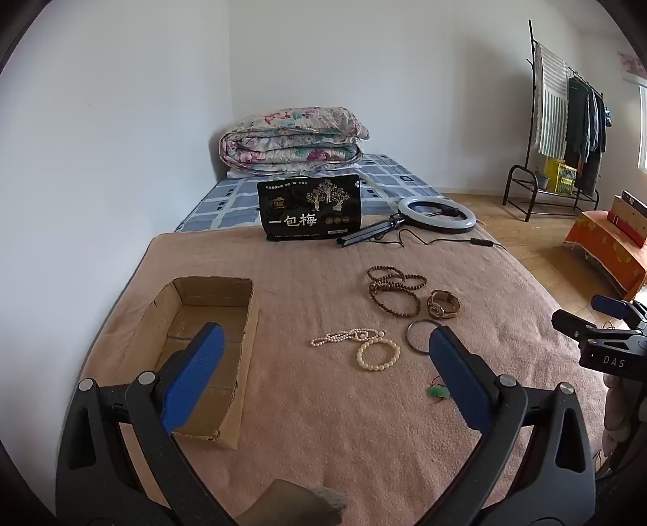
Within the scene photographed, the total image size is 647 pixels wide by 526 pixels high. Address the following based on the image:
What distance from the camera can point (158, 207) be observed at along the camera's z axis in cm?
64.3

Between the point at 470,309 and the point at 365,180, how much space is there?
81.8cm

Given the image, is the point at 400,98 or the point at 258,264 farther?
the point at 400,98

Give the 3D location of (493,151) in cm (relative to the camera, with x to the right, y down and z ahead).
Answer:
(147.2, -90.6, 166.8)

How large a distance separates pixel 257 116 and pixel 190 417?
122.7cm

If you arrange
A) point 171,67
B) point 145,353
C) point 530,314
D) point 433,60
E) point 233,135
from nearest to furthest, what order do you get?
point 145,353, point 530,314, point 171,67, point 233,135, point 433,60

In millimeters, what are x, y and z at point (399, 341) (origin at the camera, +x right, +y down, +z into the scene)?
(114, 132, 351)

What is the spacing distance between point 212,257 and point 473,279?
0.593m

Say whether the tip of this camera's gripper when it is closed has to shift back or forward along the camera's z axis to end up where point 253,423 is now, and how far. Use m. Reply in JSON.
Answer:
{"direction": "forward", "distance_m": 0.118}

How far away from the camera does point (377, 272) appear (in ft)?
1.628

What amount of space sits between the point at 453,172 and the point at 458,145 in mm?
236

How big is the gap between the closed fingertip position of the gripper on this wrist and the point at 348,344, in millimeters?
246

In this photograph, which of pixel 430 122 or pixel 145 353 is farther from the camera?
pixel 430 122

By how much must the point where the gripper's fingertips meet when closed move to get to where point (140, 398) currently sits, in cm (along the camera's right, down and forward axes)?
(-5.9, 1.1, -7.7)

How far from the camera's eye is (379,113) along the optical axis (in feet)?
4.925

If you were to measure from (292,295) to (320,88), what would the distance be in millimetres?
1498

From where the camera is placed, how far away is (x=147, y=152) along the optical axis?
553 mm

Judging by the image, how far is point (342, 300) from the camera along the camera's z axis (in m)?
0.434

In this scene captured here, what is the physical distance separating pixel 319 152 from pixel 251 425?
1188 millimetres

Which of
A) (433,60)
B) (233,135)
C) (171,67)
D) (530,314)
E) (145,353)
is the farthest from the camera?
(433,60)

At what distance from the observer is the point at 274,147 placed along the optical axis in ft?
3.712

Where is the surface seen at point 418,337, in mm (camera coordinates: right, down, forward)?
(147, 128, 355)

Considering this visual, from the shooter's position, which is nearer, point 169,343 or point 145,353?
point 145,353

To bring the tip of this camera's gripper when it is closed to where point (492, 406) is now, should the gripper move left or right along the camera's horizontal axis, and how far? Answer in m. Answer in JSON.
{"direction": "right", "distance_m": 0.054}

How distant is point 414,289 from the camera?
0.446 m

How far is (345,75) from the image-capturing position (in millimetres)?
1336

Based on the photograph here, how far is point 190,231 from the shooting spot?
0.659 metres
